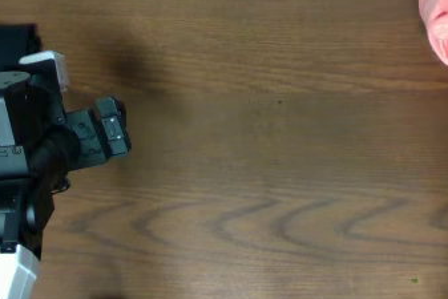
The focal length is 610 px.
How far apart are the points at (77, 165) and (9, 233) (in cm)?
19.3
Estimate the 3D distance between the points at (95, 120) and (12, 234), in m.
0.197
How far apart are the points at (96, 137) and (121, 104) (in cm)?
8.3
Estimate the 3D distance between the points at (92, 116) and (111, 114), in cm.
2.8
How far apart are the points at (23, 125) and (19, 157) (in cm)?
3.2
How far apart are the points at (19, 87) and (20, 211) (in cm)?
11.7
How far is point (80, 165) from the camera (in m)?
0.667
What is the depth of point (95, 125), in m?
0.648
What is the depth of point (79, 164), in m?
0.666
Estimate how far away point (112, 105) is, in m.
0.665
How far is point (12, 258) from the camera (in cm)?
47.2
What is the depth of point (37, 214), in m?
0.511
